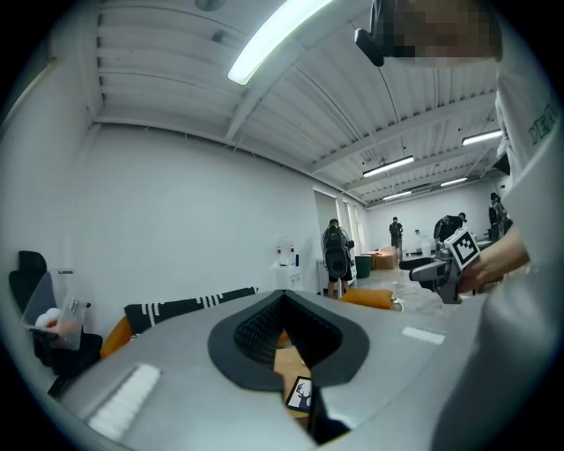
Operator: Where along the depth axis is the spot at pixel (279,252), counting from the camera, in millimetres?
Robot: 1971 millimetres
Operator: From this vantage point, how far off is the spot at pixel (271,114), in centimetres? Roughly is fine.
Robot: 151 centimetres
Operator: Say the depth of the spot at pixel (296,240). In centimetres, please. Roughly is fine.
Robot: 241 centimetres
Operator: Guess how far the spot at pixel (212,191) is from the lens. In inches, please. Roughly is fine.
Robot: 62 inches
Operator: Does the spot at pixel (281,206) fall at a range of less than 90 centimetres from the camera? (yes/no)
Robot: No
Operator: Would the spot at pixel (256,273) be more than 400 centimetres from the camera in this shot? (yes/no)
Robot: No
